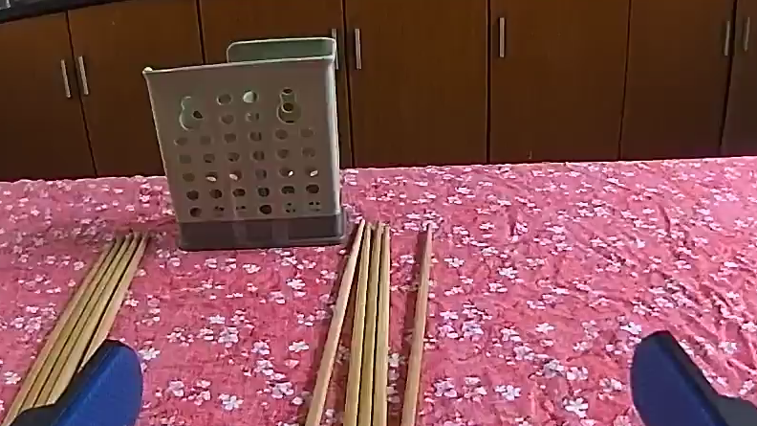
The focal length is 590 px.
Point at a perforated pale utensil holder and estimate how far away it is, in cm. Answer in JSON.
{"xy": [248, 131], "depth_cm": 40.4}
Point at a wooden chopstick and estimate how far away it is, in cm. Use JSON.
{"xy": [349, 269], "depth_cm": 40.3}
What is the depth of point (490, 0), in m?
1.505
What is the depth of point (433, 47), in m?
1.544
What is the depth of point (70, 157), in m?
1.569
